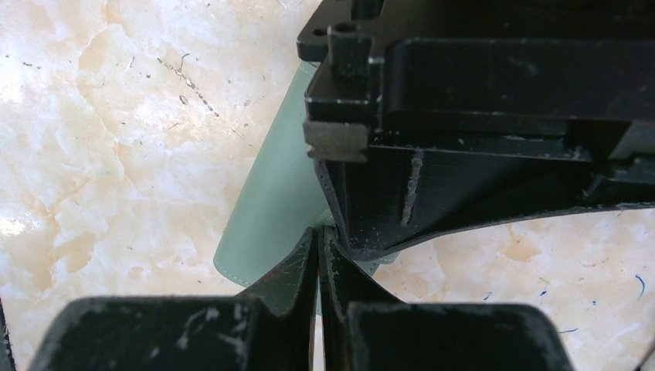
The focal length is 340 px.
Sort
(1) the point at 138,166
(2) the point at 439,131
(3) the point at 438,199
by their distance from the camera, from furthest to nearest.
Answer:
(1) the point at 138,166 → (3) the point at 438,199 → (2) the point at 439,131

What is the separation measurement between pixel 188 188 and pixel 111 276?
7.2 centimetres

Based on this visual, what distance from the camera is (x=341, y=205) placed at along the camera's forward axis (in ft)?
0.34

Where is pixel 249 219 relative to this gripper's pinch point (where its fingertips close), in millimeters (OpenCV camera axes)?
(-31, -6, 1)

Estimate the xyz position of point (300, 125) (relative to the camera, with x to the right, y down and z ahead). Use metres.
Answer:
(-0.011, -0.026, 0.137)

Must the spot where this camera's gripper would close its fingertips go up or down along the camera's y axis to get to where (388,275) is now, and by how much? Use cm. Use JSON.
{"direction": "down", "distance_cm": 2.9}

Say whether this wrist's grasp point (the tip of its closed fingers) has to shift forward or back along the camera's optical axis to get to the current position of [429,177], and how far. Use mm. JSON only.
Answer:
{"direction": "back", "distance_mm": 58}

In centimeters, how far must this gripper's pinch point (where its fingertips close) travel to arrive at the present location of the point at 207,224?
6.1

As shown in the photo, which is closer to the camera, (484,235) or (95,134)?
(95,134)

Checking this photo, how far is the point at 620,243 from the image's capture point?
0.18m

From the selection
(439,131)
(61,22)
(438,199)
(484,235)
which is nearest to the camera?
(439,131)

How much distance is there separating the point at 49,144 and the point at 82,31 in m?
0.05

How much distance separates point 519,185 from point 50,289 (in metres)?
0.23

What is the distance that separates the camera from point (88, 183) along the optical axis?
15.8 cm

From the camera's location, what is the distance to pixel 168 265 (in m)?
0.18

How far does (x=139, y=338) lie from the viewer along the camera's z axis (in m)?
0.03

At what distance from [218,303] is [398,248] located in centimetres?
9.3

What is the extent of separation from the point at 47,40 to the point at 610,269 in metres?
0.30

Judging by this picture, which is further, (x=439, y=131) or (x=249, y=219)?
(x=249, y=219)

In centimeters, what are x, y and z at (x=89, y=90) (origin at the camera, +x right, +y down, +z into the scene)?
(-10.1, -4.2, 14.0)

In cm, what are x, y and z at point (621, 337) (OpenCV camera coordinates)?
(19.2, 9.7, 21.6)

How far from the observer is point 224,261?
0.522 feet

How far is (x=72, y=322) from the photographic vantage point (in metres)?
0.03

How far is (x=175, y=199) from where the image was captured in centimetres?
16.3

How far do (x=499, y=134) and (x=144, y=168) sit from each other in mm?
151

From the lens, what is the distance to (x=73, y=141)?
0.15 meters

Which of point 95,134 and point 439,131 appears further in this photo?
point 95,134
